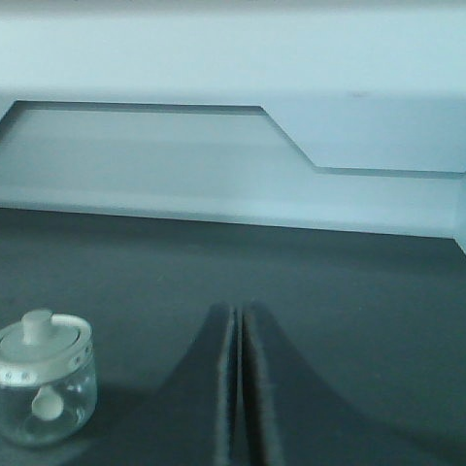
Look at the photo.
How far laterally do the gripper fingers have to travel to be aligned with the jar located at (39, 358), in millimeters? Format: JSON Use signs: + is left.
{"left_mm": 147}
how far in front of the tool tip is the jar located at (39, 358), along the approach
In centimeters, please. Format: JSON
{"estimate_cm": 20.2}
